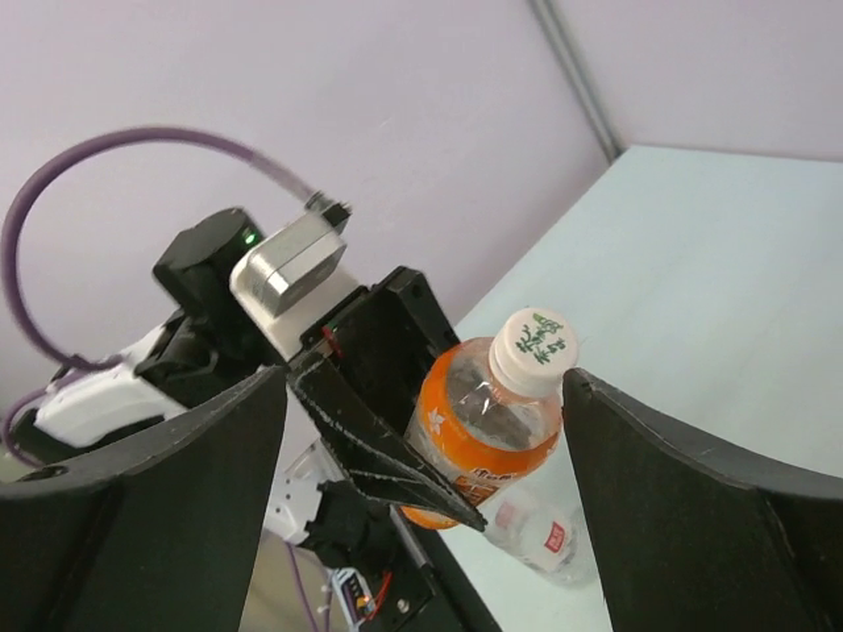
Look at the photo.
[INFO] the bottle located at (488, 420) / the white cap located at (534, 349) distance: 4.2 cm
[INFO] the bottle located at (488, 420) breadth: 6.3 cm
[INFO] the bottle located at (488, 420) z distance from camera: 21.8 cm
